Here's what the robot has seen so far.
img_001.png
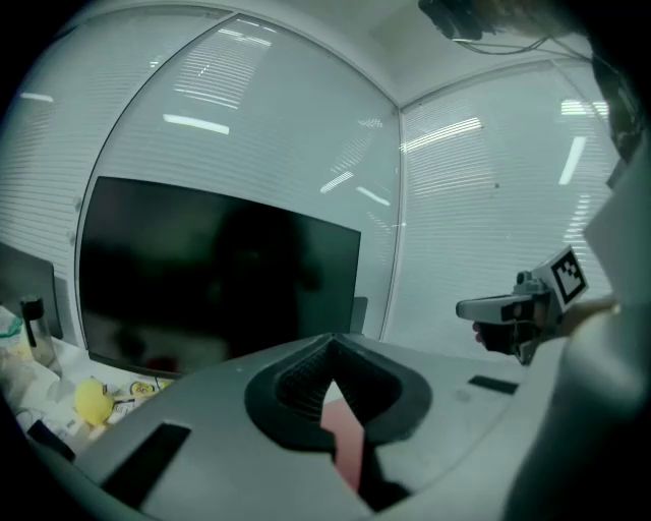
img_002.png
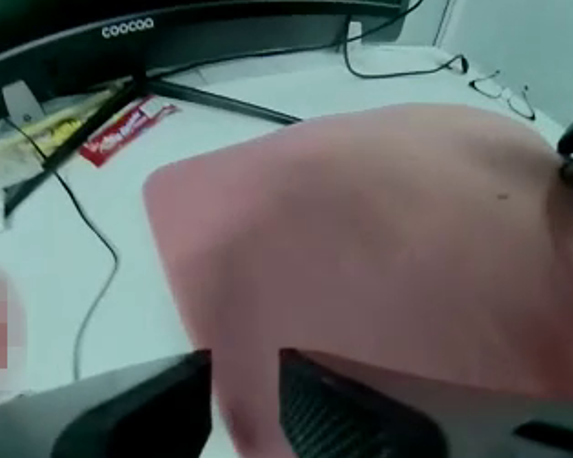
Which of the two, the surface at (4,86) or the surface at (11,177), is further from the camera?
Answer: the surface at (4,86)
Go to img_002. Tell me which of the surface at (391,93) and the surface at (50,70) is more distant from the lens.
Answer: the surface at (391,93)
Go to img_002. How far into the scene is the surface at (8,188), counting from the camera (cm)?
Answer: 17.4 centimetres
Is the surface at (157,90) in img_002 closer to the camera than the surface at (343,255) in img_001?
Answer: yes
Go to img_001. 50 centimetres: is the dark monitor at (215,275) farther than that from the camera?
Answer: no
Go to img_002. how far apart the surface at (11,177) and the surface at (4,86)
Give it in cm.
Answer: 17.0 centimetres
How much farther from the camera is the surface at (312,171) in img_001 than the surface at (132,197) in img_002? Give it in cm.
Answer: 29.6 centimetres
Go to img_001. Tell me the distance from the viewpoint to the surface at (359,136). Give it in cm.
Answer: 61.6 centimetres
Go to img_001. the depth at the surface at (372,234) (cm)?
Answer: 68.3 centimetres
